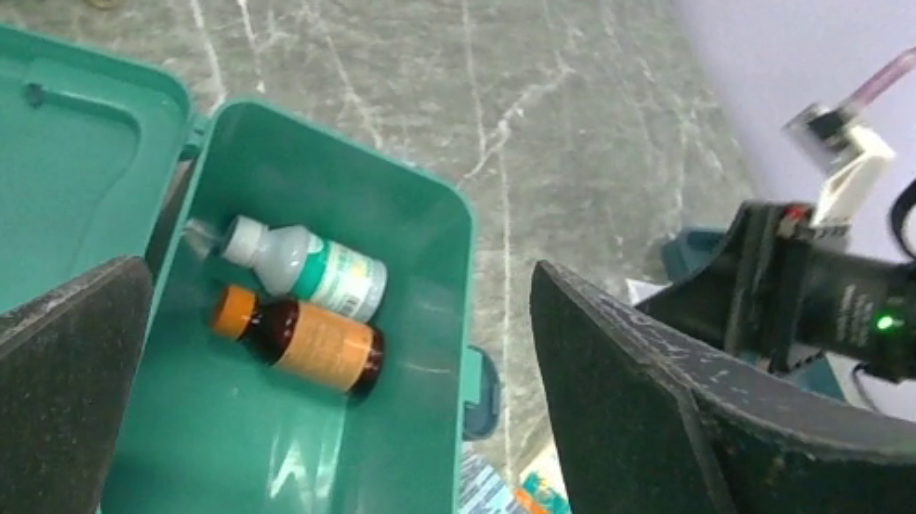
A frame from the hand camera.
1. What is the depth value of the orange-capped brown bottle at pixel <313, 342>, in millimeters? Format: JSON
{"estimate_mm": 414}
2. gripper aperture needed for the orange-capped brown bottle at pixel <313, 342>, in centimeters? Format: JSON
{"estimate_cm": 3.9}
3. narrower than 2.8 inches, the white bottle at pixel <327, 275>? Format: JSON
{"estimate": true}
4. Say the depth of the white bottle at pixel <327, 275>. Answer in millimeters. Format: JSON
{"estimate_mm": 439}
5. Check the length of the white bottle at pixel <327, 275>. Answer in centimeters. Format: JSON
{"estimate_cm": 10.1}
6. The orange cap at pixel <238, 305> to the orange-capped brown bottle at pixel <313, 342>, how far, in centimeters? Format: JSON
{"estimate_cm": 4.7}
